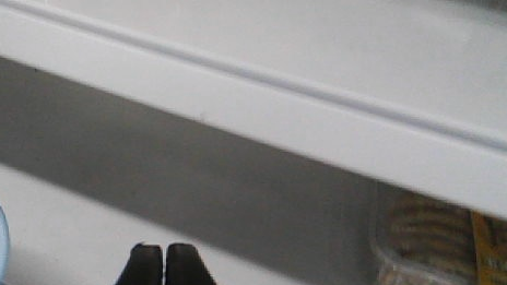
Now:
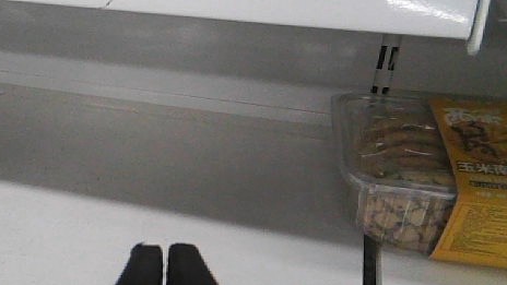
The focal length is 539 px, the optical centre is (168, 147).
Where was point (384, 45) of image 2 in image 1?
hidden
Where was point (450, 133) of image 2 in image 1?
[481, 225]
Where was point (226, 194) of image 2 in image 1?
[254, 231]
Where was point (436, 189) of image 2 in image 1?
[457, 280]
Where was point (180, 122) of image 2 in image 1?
[218, 144]
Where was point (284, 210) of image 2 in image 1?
[307, 257]
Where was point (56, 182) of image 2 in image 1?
[95, 191]
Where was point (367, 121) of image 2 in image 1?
[402, 191]
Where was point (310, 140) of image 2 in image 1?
[341, 185]
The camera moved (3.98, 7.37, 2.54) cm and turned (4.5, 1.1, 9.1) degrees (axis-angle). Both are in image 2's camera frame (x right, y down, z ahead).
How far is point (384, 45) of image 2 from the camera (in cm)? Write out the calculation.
Match in image 1: hidden, so can't triangulate
Depth ≈ 59.2 cm
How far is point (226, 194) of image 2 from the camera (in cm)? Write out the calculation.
Match in image 1: (254, 231)
Lens distortion: small
Without the rotation = (254, 231) rotated by (-4.5, -1.1, -9.1) degrees = (260, 260)
Parallax in y = 260 - 194 = 66 px
Pixels from centre = 260 - 147 = 113 px
Depth = (focal length * move down - pixels from centre * move ahead) / parallax = (539 * 7.37 - 113 * 2.54) / 66 = (3972.43 - 287.02) / 66 = 3685.41 / 66 = 55.8 cm
